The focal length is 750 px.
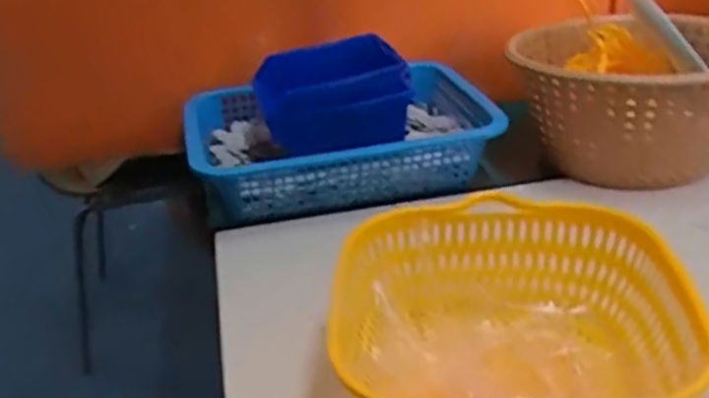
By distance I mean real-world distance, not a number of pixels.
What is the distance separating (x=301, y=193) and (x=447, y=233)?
190 millimetres

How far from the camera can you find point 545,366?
17.49 inches

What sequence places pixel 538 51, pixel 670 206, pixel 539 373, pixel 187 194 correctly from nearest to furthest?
1. pixel 539 373
2. pixel 670 206
3. pixel 538 51
4. pixel 187 194

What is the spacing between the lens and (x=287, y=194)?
65.5 centimetres

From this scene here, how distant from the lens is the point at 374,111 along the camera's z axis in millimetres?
683

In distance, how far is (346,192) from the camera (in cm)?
67.0

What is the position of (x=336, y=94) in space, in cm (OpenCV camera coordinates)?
(-1.6, -9.2, 65.7)

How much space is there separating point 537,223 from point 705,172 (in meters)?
0.26

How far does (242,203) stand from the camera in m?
0.65

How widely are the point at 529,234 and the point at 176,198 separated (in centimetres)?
119.1

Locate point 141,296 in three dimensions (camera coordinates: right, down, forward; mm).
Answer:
(-491, 223, 1720)

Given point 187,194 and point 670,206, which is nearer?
point 670,206

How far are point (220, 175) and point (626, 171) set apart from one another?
353 millimetres

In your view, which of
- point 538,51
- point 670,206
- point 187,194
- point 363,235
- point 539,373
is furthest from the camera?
point 187,194

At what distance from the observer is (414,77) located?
812 mm

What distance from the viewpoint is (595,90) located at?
617mm

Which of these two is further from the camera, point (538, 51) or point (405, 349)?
point (538, 51)

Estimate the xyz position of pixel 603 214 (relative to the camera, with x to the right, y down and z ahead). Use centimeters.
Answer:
(15.5, 1.0, 46.6)

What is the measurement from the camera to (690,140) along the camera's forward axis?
645mm

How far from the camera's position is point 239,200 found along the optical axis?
645 millimetres

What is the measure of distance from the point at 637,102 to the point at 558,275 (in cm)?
19.5

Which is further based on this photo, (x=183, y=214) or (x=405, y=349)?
(x=183, y=214)

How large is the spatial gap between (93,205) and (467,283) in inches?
47.90
